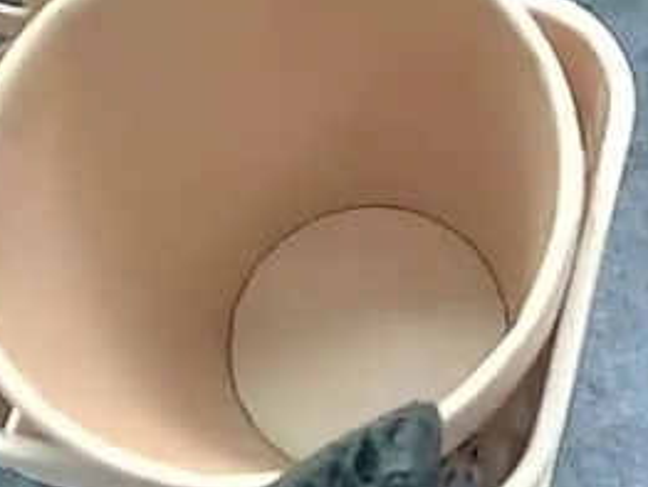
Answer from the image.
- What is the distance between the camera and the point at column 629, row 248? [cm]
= 29.7
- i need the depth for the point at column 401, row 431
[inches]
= 4.9
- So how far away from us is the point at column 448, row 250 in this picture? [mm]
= 265
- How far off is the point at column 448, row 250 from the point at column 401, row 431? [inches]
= 5.6
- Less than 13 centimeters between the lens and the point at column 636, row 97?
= No.
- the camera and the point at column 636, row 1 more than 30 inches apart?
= No.
